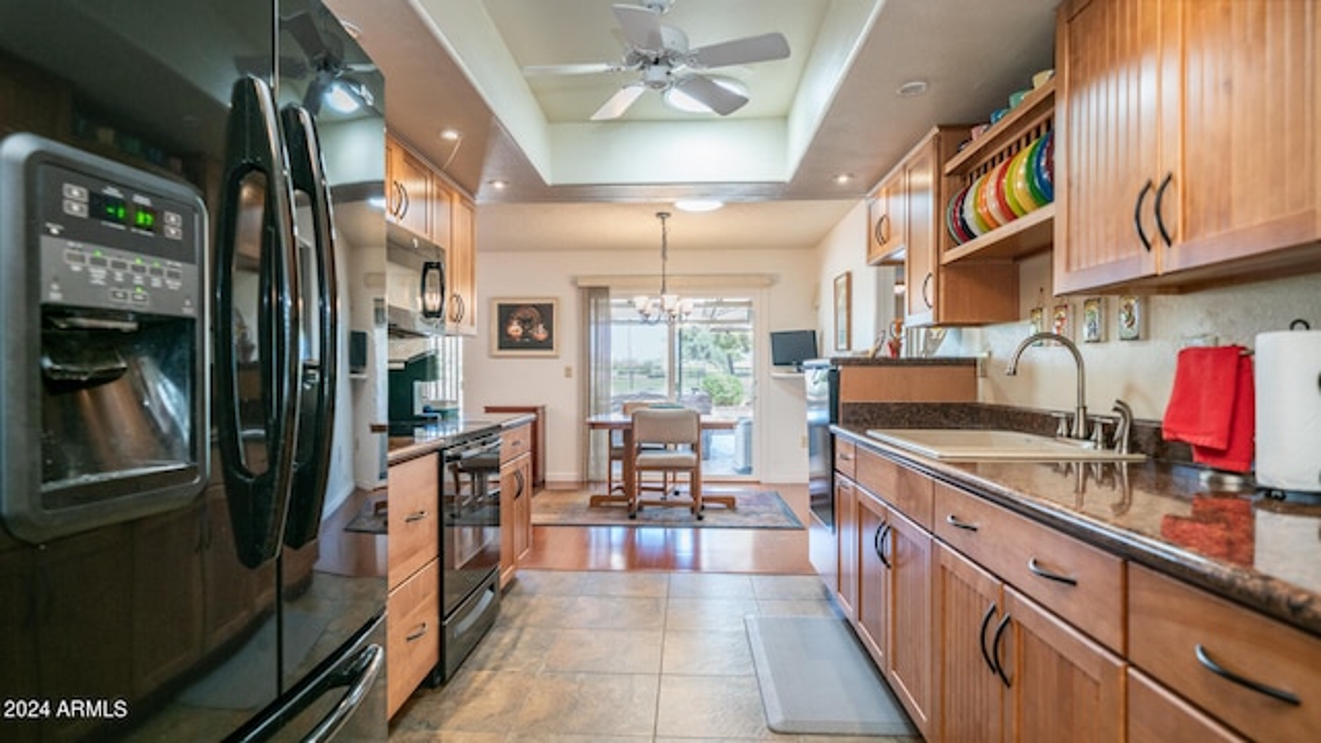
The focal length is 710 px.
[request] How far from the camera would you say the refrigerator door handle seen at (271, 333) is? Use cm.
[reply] 102.2 cm.
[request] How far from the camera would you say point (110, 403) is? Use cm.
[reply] 88.2 cm.
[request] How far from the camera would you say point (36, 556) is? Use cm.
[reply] 83.7 cm.
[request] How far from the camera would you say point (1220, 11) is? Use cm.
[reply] 124.5 cm.
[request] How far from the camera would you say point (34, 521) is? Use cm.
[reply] 83.3 cm.
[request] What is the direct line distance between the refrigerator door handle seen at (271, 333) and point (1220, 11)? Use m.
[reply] Best guess: 1.652 m.
